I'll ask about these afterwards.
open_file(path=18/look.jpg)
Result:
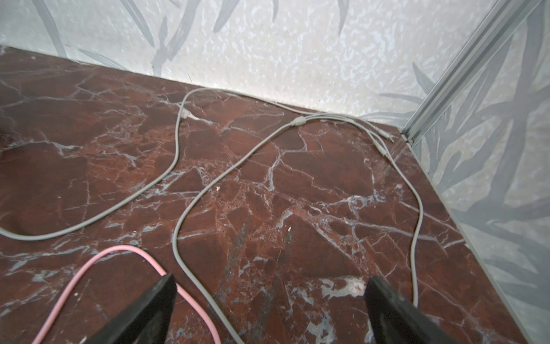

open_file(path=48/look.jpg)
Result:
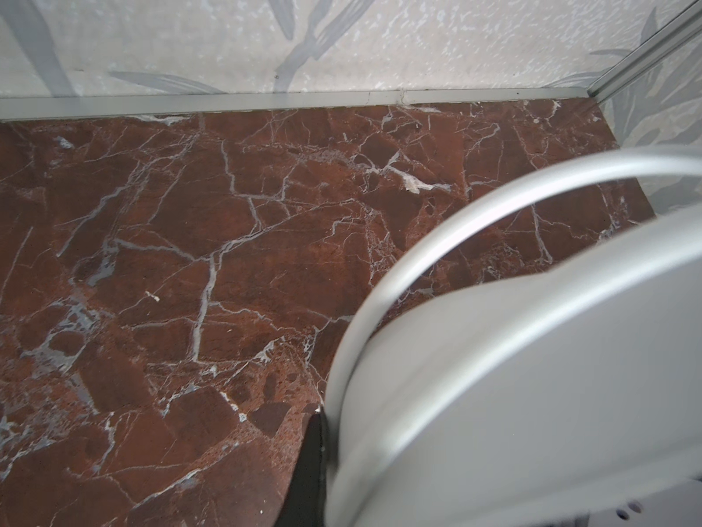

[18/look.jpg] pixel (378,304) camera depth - 3.2 inches
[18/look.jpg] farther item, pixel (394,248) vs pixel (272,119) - pixel (272,119)
